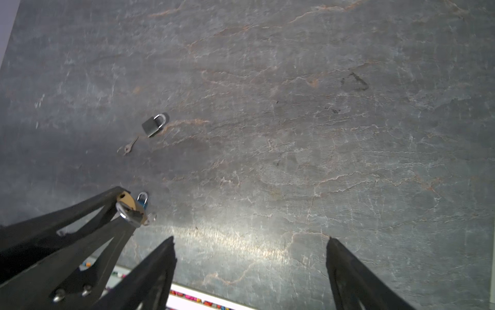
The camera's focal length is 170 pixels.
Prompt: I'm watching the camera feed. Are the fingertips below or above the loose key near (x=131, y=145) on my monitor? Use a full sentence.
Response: In the picture, the fingertips are below the loose key near (x=131, y=145).

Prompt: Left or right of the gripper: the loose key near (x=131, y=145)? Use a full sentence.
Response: With respect to the fingers, the loose key near (x=131, y=145) is located on the left.

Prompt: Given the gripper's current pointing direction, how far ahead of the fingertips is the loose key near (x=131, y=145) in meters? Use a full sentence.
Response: The forward offset of the loose key near (x=131, y=145) from the gripper's fingertips along the approach axis is 0.281 m.

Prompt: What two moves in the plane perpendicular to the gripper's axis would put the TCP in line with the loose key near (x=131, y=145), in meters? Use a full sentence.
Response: In the gripper's own frame, pointing the fingers straight at the loose key near (x=131, y=145) calls for a shift of 0.254 m to the left and 0.074 m down.

